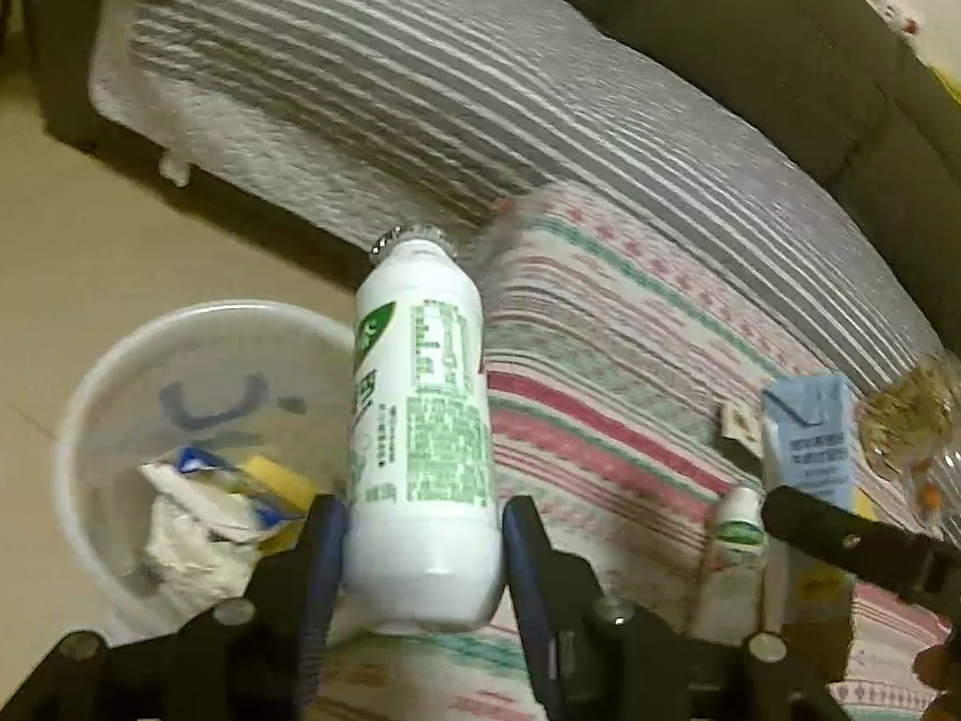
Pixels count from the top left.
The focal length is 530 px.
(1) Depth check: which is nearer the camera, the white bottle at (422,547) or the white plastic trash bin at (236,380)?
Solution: the white bottle
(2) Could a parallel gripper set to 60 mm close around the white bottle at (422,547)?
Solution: yes
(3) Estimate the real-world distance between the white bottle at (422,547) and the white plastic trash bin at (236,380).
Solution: 0.249 m
